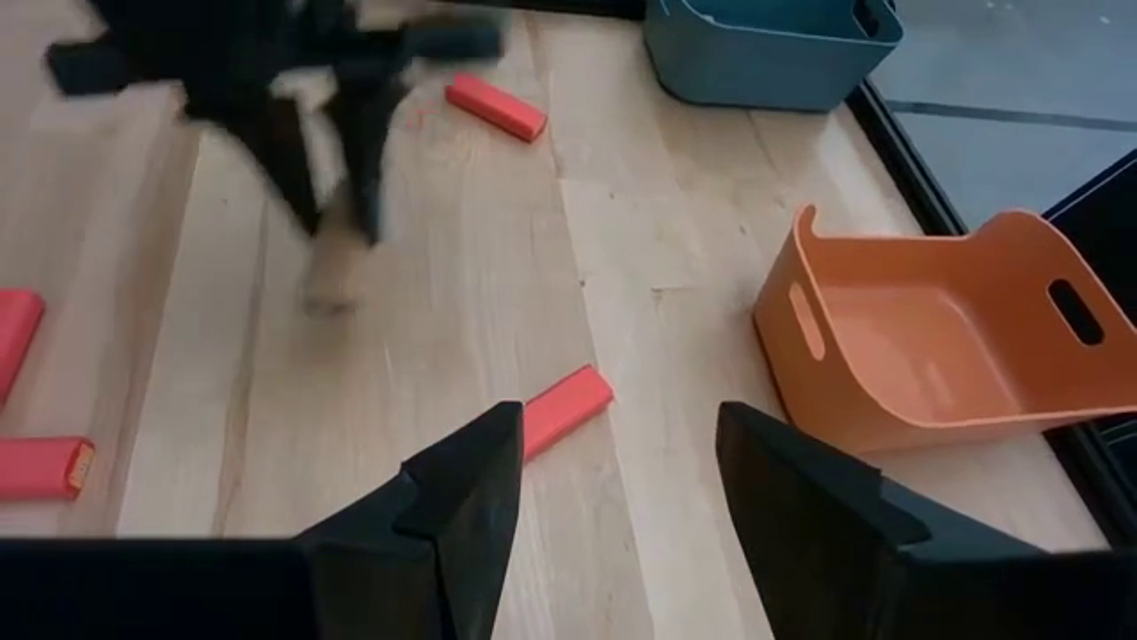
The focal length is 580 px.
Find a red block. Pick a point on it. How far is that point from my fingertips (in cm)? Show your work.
Where the fingertips would meet: pixel (628, 420), depth ≈ 10.9 cm
Red block: pixel (475, 96), depth ≈ 42.1 cm
Ahead = object depth - fingertip depth = 42.1 - 10.9 = 31.2 cm
Right of the fingertips ≈ -8.2 cm
Down from the fingertips ≈ -18.4 cm
Total distance = √(ahead² + right² + down²) = √(31.2² + (-8.2)² + (-18.4)²) = 37.1 cm
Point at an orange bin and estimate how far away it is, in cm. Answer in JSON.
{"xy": [946, 338], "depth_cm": 40.4}
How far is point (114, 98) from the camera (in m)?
0.370
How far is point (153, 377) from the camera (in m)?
0.285
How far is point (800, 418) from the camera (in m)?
0.335
